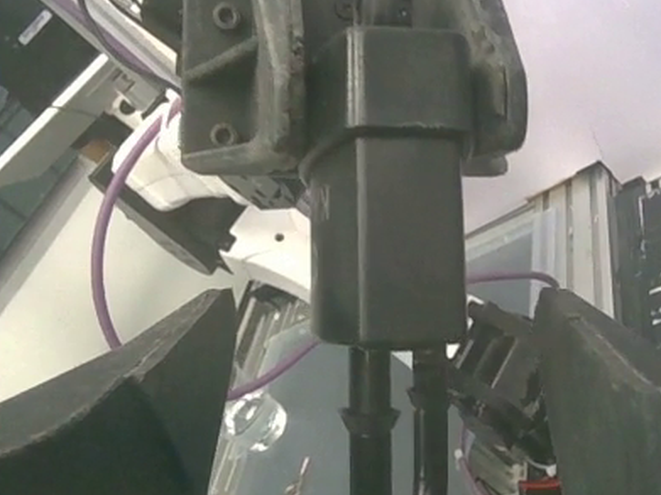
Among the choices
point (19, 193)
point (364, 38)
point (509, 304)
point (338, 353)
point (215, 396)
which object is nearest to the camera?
point (364, 38)

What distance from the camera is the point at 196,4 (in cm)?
18.1

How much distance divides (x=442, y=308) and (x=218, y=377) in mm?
52

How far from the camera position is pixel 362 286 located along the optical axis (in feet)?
0.35

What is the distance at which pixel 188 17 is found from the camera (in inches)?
7.16

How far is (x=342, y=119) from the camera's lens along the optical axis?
0.11m

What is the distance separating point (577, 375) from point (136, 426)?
65 mm

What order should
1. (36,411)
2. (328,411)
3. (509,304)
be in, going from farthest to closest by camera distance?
(328,411) > (509,304) > (36,411)

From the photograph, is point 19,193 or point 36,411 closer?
point 36,411

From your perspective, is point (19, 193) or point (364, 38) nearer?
point (364, 38)

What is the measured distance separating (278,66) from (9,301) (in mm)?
2531

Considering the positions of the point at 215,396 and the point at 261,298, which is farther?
the point at 261,298

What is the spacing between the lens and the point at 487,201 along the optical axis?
846 millimetres

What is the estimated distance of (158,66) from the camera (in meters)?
0.73

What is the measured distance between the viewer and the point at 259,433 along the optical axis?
93.0 centimetres

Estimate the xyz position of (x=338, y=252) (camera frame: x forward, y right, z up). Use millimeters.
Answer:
(113, 2, -1)

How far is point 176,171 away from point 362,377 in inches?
14.50

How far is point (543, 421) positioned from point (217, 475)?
20.94 inches

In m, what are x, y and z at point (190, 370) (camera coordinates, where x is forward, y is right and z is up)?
(0.120, -0.022, -0.020)

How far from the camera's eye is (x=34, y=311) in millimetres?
2460

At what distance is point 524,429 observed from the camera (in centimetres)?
50.8

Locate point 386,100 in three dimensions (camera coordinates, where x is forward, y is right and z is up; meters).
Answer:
(0.108, 0.008, 0.022)

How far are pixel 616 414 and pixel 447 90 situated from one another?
0.05 meters
